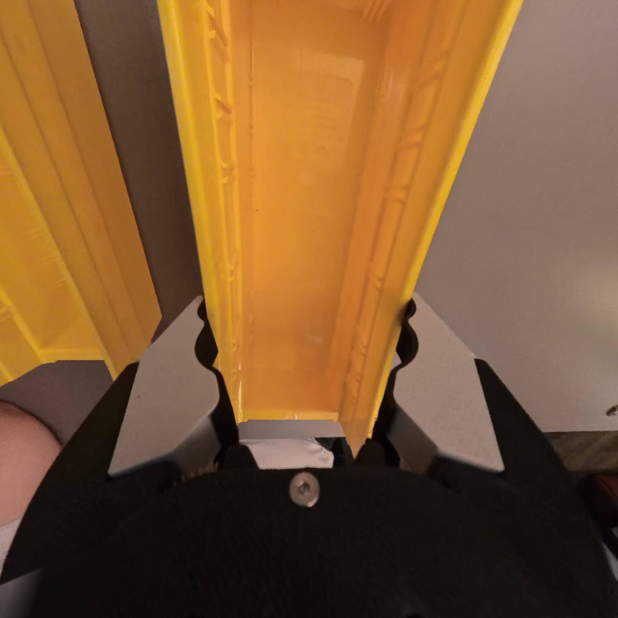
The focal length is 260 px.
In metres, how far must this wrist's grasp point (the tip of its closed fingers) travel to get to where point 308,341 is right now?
0.119

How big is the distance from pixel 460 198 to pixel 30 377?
50.0 cm

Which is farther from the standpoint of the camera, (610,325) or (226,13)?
(610,325)

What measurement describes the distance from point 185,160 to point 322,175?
12.0cm

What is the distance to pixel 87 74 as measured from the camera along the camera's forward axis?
15.9 centimetres

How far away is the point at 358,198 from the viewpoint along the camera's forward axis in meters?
0.201

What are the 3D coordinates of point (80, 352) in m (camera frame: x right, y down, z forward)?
(-0.201, 0.039, 0.228)

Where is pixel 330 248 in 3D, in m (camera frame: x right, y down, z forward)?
(0.018, -0.051, 0.221)

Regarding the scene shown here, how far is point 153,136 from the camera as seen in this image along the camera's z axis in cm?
19.0

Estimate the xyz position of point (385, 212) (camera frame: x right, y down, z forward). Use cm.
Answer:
(4.5, -5.7, 15.3)

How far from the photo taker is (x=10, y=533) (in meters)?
0.377

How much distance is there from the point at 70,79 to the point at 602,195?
0.417 m

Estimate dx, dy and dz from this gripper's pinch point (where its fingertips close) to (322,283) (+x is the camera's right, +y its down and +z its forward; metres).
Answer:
(0.013, -0.010, 0.082)

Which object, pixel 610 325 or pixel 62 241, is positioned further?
pixel 610 325

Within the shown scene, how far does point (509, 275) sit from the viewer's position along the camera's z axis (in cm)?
28.0

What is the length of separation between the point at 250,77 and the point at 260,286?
0.466 feet

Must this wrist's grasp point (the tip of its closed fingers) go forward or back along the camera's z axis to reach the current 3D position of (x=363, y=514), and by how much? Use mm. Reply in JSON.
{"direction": "back", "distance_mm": 106}

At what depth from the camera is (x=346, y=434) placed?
21.2 cm

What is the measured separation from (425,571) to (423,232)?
0.371 feet

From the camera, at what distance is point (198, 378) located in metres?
0.079

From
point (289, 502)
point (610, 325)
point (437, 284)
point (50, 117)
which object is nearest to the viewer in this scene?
point (289, 502)

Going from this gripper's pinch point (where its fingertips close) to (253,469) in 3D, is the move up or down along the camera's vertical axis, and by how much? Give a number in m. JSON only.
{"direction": "down", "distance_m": 0.046}

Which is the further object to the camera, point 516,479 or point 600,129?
point 600,129

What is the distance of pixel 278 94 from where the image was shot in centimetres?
16.8

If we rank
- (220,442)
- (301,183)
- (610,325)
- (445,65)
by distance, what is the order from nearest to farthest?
(220,442), (445,65), (301,183), (610,325)

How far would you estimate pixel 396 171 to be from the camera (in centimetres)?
14.1

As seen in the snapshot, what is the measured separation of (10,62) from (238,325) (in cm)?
15.4
